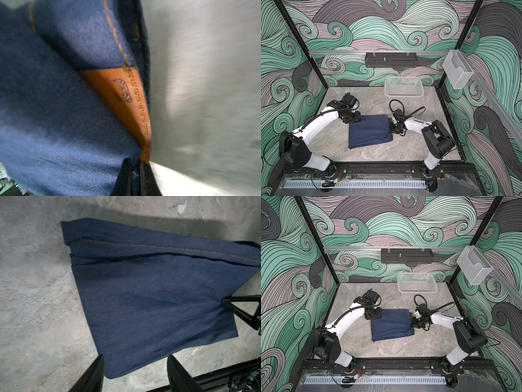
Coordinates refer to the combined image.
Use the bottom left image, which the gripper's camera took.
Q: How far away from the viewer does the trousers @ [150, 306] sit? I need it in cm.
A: Its depth is about 20.5 centimeters.
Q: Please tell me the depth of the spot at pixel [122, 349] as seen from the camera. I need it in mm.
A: 225 millimeters from the camera.
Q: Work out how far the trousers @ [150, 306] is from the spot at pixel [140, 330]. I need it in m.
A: approx 0.054 meters
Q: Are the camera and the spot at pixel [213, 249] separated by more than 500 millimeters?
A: No.
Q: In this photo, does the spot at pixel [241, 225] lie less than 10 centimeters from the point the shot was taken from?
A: No.
